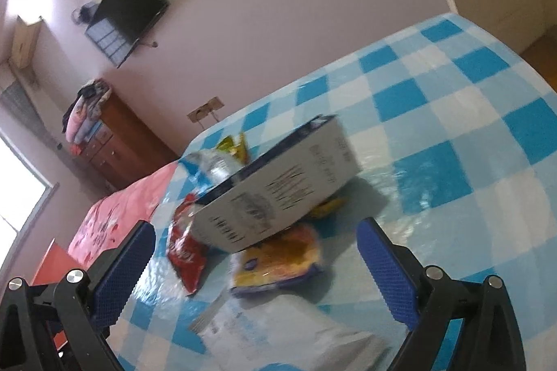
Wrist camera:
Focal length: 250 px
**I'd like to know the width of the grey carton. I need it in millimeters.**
58

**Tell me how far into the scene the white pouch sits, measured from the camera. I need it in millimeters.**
116

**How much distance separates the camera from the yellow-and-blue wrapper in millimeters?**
176

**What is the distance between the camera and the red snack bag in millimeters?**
244

